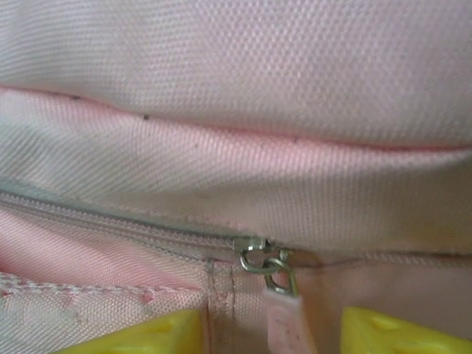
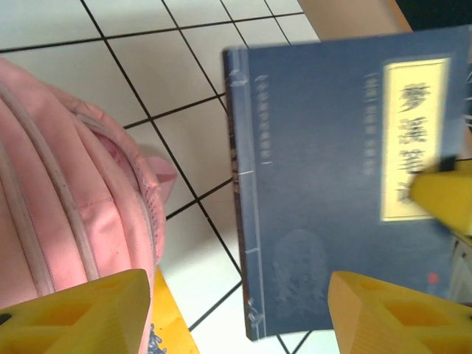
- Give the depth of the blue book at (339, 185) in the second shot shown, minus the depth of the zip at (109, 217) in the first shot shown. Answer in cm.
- 8.3 cm
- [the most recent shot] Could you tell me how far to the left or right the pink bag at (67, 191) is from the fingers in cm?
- Left: 10.2 cm
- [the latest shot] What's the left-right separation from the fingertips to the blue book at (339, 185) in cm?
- Right: 6.0 cm
